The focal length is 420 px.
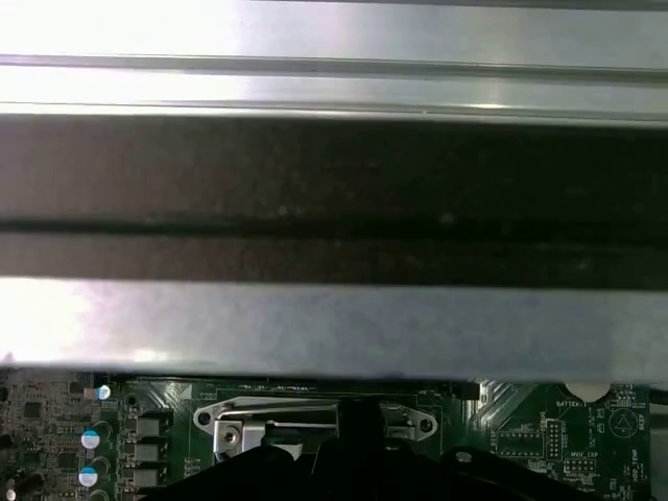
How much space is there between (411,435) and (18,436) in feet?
0.550

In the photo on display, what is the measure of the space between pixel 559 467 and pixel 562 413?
2.2 cm

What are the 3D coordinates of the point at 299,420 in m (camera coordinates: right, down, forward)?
(-0.014, 0.069, 0.172)

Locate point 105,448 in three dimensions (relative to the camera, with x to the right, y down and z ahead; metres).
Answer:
(-0.096, 0.082, 0.175)

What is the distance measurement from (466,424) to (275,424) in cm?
8.1

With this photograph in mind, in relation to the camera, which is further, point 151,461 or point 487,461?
point 151,461

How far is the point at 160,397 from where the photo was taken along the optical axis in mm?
176

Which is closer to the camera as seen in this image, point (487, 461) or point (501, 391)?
point (487, 461)

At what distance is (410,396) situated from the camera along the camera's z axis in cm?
17.4

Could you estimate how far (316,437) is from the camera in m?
0.170

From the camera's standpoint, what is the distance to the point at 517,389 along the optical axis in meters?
0.174

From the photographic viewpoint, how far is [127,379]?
0.573ft

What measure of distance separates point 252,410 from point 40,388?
9.3 centimetres

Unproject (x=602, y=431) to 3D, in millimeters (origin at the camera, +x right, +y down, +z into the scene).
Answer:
(116, 75, 175)

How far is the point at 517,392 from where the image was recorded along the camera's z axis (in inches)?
6.89

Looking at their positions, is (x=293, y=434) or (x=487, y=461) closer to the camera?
(x=487, y=461)

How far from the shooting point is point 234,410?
0.568 feet

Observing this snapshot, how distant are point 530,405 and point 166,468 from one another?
157 millimetres

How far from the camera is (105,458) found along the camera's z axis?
17.5cm

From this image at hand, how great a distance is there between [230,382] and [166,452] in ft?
0.133

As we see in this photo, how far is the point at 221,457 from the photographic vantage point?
0.557 feet
